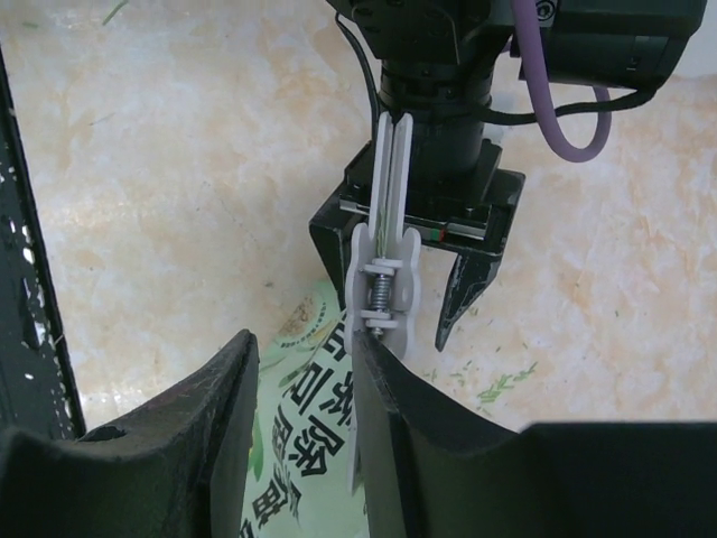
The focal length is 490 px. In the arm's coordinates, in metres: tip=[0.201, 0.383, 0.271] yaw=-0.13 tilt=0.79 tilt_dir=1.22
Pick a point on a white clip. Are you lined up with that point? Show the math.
White clip: pixel (382, 269)
Where the gripper would land, going straight down: (246, 264)
Gap right in the image ≈ 0.036 m
Gap up in the image ≈ 0.018 m
Image right, in the arm's axes = (cos(yaw), sin(yaw)) = (cos(-0.13), sin(-0.13)) = (0.992, -0.130)
Image up, in the arm's axes = (-sin(yaw), cos(yaw)) = (0.130, 0.992)
Move = gap right × image right + gap up × image up = 0.036 × (0.992, -0.130) + 0.018 × (0.130, 0.992) = (0.038, 0.013) m
New position = tip + move = (0.201, 0.383) + (0.038, 0.013) = (0.239, 0.396) m
Length of the move = √(0.038² + 0.013²) = 0.040 m
Lined up (within 0.02 m)? 0.040 ≥ 0.02, so no
